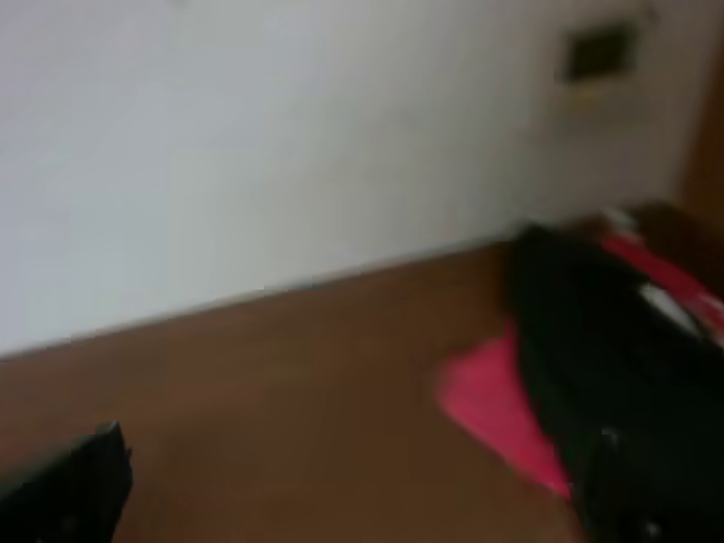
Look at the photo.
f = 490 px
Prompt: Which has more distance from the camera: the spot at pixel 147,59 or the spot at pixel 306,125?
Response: The spot at pixel 306,125

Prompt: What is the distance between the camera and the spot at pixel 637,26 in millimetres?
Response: Approximately 514 millimeters

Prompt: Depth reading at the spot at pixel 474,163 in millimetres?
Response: Approximately 558 millimeters

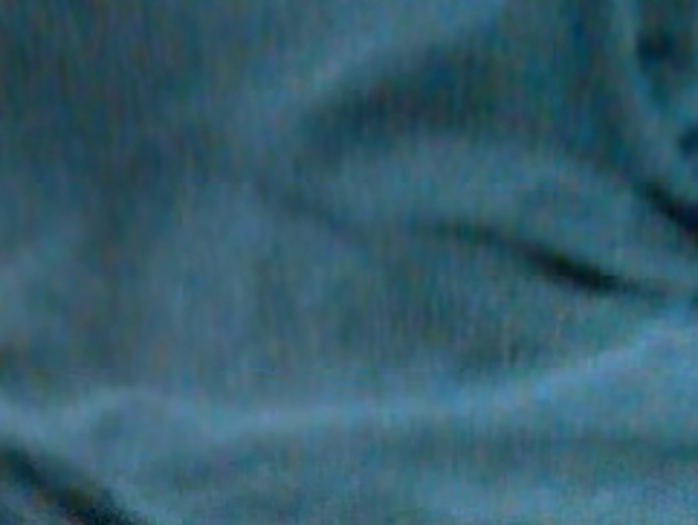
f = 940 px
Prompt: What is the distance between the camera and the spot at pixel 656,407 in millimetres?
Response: Approximately 204 millimeters

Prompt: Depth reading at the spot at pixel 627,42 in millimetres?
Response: Approximately 183 millimeters

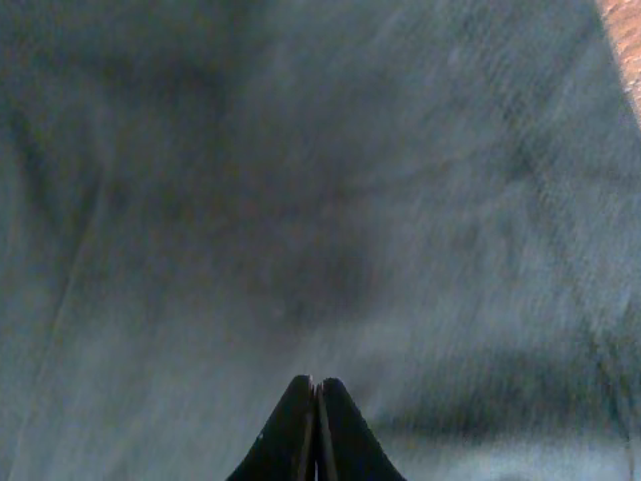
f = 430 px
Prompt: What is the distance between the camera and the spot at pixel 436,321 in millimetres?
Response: Approximately 119 millimeters

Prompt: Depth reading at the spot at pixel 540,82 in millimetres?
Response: Approximately 98 millimeters

